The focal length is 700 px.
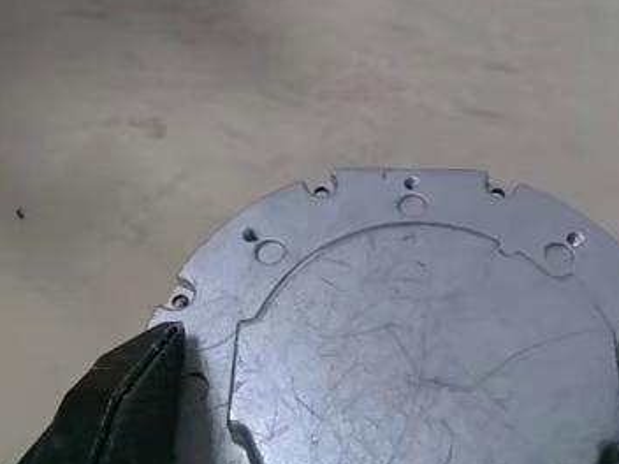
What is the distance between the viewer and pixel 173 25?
0.224 meters

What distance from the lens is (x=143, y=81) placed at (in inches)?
8.13

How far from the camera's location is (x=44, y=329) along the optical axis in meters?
0.154

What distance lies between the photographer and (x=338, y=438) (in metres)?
0.091

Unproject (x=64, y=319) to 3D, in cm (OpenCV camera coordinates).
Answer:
(-5.4, 1.9, 15.6)

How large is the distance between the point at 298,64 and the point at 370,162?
0.046 meters

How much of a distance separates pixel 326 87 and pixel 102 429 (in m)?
0.148

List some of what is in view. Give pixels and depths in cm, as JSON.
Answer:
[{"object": "lid", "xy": [415, 415], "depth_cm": 9.2}]

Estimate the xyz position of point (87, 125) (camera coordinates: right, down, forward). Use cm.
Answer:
(-6.1, -3.0, 19.5)

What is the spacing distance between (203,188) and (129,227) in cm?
2.1

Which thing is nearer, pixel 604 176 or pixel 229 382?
pixel 229 382

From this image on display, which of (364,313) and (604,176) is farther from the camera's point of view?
(604,176)

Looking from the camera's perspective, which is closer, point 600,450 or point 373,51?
point 600,450

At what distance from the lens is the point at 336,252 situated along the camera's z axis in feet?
0.356

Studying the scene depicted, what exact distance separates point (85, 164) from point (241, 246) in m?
0.090

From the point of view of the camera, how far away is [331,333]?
0.100m

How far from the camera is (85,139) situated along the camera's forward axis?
0.628ft

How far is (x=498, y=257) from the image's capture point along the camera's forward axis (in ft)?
0.348
